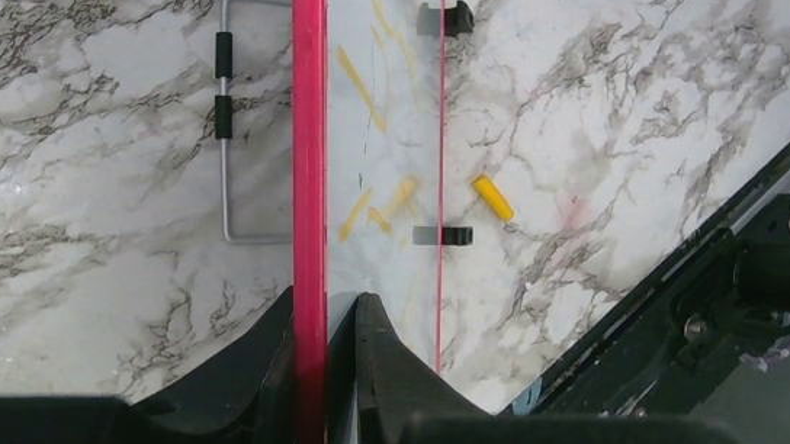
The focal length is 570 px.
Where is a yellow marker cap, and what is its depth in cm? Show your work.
Location: (484, 186)
Edges: (477, 179), (512, 218)
Apparent size = √((512 − 477)² + (218 − 179)²) = 52 px
Physical size ≈ 4.2 cm
Depth = focal length × physical size ÷ apparent size = 570 × 4.2 ÷ 52 = 46.0 cm
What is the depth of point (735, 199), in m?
0.557
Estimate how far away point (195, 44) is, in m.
0.340
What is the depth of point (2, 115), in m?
0.303
